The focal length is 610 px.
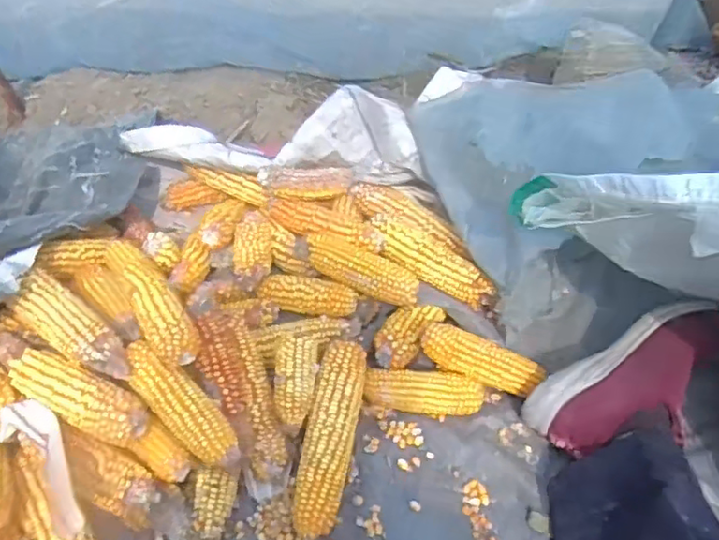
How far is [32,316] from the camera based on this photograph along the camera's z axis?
0.628 m

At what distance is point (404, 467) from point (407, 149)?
376 mm

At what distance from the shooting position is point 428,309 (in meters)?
0.738

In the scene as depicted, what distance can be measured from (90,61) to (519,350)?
87.0 cm

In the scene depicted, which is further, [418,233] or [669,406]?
[418,233]

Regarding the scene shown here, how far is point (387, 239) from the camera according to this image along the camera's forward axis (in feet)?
2.492

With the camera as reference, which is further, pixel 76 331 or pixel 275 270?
pixel 275 270

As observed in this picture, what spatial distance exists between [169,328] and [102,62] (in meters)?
0.693

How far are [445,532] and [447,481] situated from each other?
2.22 inches

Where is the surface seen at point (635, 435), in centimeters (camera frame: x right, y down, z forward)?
(27.3, 16.4, 60.5)

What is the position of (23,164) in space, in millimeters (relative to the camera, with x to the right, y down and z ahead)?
(-463, -145, 842)

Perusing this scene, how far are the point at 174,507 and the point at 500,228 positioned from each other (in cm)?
44.6

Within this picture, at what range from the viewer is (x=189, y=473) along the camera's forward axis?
619 mm

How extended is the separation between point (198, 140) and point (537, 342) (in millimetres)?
506

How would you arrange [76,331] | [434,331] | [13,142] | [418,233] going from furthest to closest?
[13,142] > [418,233] > [434,331] > [76,331]

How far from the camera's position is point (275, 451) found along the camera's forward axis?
636mm

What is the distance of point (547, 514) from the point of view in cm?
62.8

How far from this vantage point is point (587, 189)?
0.508m

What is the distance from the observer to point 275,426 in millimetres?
646

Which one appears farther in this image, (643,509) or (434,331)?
(434,331)

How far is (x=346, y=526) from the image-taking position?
24.26 inches

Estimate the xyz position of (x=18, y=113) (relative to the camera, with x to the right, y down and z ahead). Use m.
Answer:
(-0.558, -0.255, 0.999)

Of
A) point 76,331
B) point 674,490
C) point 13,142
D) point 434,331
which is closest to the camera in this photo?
point 674,490
